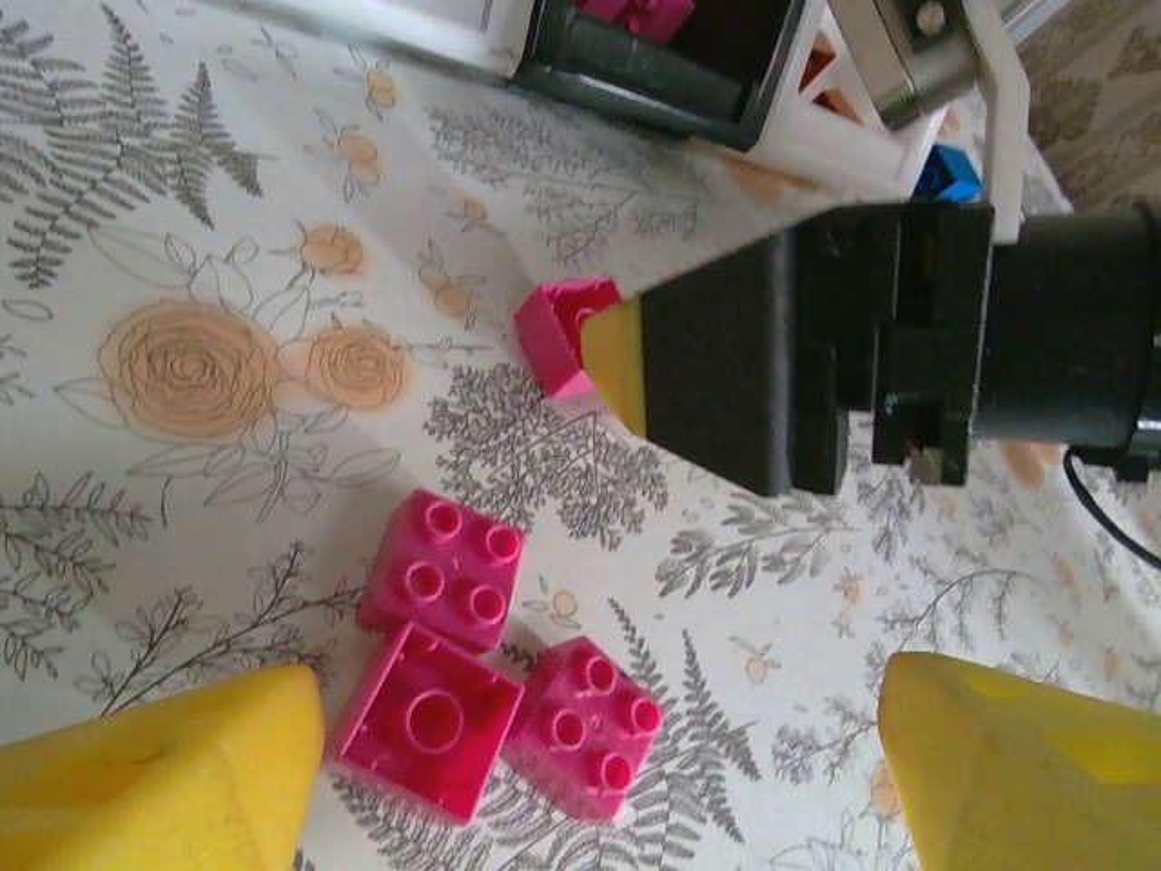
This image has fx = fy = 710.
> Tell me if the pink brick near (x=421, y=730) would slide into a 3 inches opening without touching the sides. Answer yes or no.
yes
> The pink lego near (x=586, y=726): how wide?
1.3 inches
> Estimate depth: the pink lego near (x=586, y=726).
6.8 inches
